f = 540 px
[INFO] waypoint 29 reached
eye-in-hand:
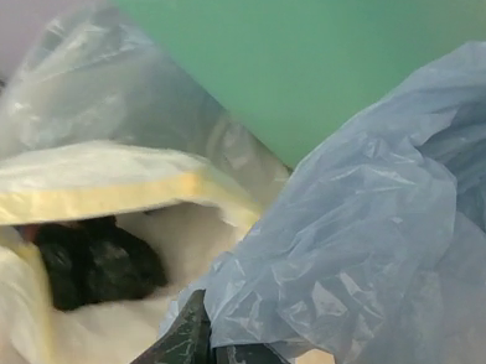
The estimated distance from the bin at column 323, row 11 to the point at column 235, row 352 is 229 millimetres.
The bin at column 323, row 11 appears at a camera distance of 287 millimetres.
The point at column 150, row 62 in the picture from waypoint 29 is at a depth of 515 millimetres.
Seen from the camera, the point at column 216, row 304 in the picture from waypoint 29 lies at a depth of 121 millimetres.
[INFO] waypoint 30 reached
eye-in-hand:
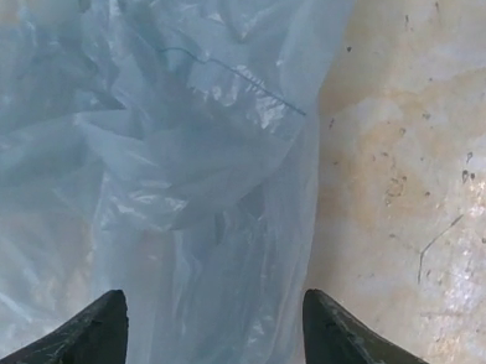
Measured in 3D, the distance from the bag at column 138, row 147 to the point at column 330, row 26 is 89 millimetres.
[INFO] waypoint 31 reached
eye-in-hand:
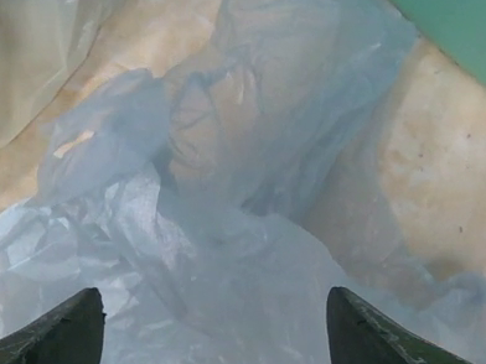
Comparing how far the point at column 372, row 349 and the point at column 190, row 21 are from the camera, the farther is the point at column 190, row 21.
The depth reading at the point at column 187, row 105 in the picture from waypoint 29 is 532 millimetres.
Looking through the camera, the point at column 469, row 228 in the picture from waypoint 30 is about 210 millimetres away.
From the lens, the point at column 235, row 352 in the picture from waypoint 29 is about 96 millimetres away.
